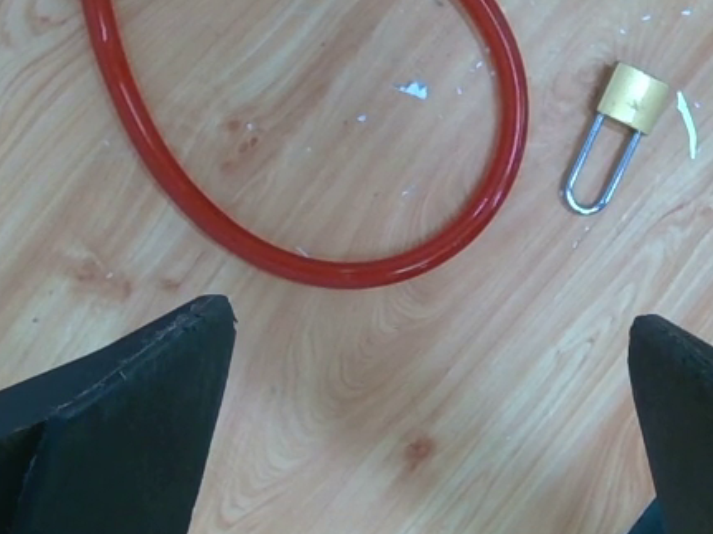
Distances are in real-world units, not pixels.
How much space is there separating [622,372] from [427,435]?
0.10 meters

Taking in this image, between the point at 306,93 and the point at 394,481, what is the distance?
19.0 centimetres

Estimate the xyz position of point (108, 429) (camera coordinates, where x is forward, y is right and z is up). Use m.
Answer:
(0.099, -0.032, -0.021)

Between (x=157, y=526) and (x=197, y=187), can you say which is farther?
(x=197, y=187)

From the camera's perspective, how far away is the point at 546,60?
1.086 feet

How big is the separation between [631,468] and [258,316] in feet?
0.66

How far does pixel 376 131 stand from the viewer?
13.09 inches

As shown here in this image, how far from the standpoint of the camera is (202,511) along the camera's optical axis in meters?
0.35

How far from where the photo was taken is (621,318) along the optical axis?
34.7 cm

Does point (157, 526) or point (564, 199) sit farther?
point (564, 199)

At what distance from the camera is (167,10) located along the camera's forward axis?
32.3 cm

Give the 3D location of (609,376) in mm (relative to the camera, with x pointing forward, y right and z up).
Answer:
(351, 127, -55)

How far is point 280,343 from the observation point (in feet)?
1.12

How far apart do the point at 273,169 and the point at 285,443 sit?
0.425ft

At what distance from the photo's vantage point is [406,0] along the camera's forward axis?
1.069ft

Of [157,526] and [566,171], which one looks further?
[566,171]

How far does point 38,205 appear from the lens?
33.1 cm

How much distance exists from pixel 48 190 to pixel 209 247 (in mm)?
74

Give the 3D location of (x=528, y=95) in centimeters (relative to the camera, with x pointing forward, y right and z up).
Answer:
(33.2, 8.2, 8.2)

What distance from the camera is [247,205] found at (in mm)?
335

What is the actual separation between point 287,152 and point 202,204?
0.04 metres
